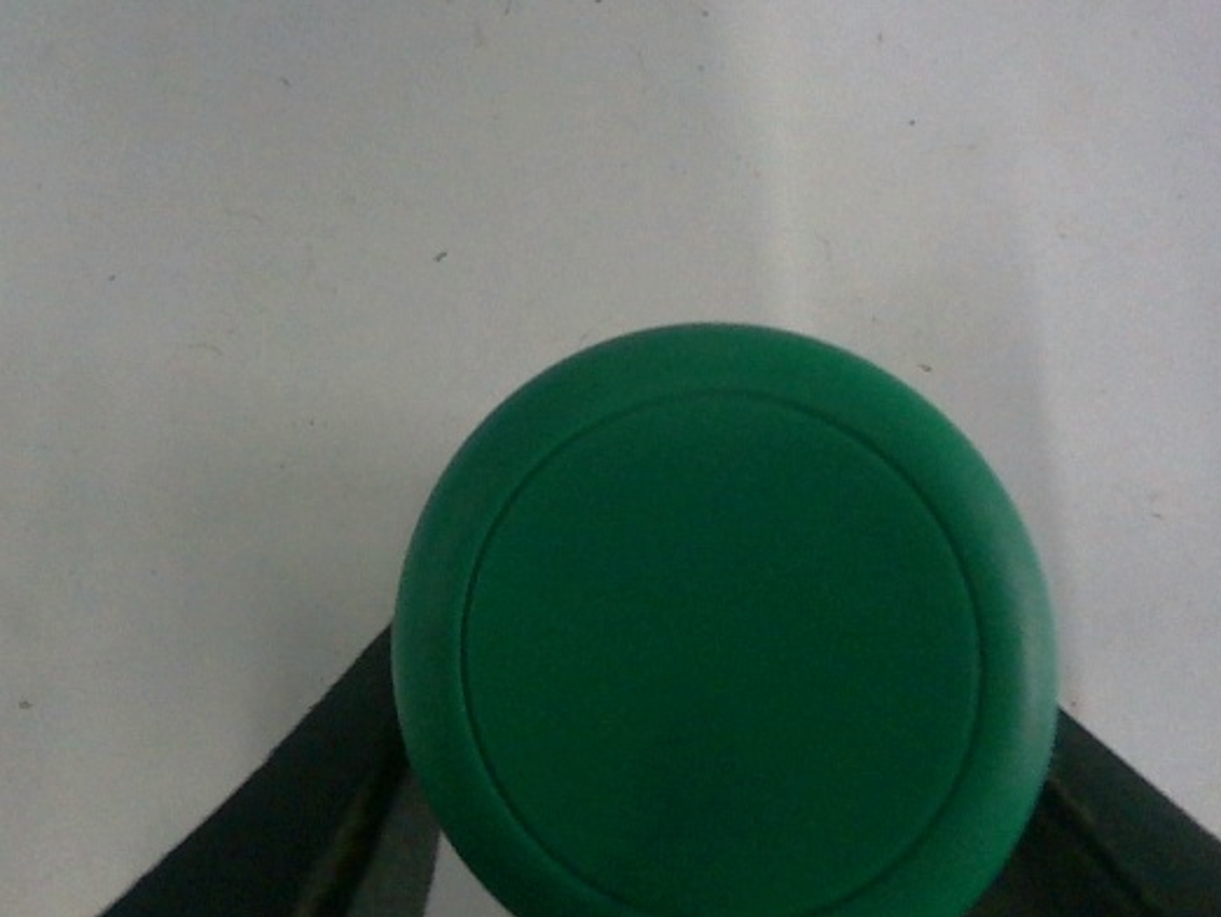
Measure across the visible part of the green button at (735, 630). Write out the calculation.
Real size ≈ 4.7 cm
Edges: (391, 630), (1053, 630)
Size in pixels = 1053 − 391 = 662 px
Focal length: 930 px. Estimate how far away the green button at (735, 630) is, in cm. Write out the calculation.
Depth = focal length × real size ÷ size in pixels = 930 × 4.7 ÷ 662 = 6.6 cm
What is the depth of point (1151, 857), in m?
0.063
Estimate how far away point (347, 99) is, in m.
0.142
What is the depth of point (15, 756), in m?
0.129
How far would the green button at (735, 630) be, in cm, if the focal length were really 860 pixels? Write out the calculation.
Depth = focal length × real size ÷ size in pixels = 860 × 4.7 ÷ 662 = 6.1 cm
